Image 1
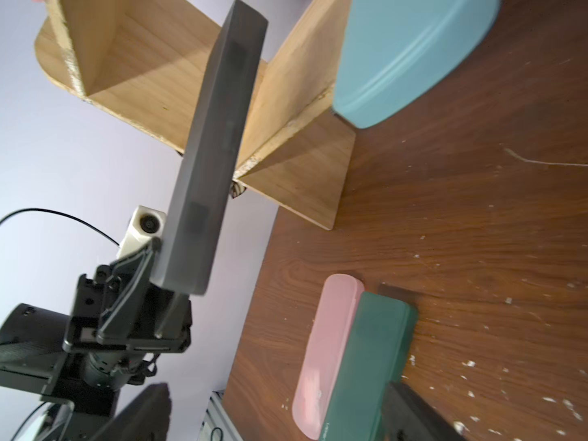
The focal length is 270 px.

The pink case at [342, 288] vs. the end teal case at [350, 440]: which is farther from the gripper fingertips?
the pink case
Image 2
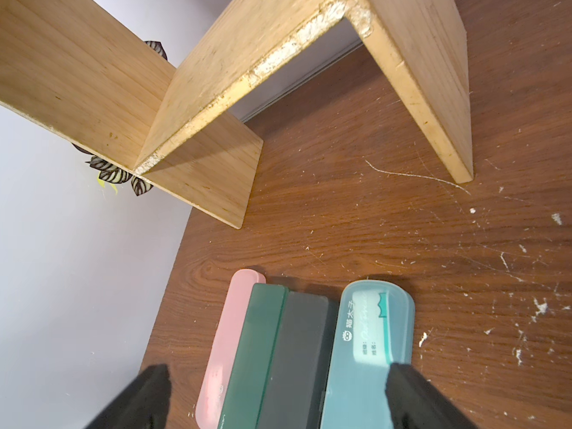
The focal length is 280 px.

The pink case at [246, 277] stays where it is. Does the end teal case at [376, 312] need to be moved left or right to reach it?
left
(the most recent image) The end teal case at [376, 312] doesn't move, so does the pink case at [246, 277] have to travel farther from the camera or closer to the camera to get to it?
closer
